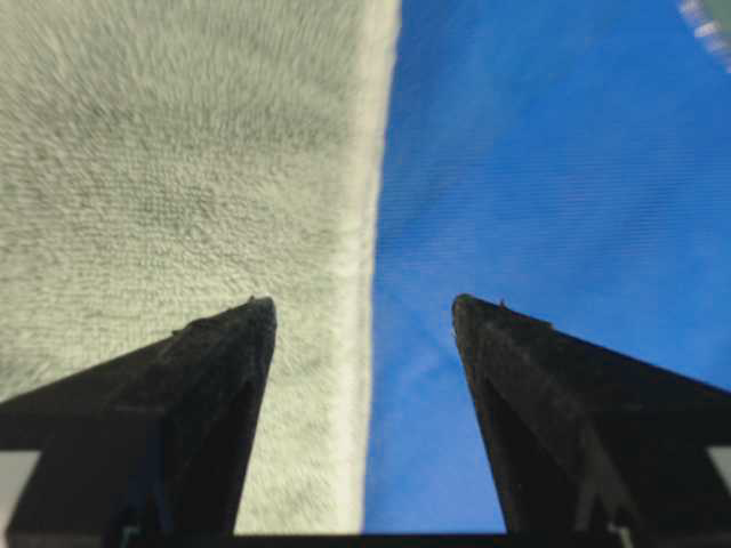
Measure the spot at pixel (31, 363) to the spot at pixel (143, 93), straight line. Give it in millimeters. 87mm
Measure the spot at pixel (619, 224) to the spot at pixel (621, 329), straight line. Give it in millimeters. 38mm
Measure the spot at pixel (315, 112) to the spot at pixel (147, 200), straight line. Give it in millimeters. 57mm
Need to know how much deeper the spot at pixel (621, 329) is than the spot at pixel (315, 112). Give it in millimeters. 39mm
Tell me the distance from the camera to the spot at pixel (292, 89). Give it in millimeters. 223mm
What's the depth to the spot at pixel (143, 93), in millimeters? 214mm
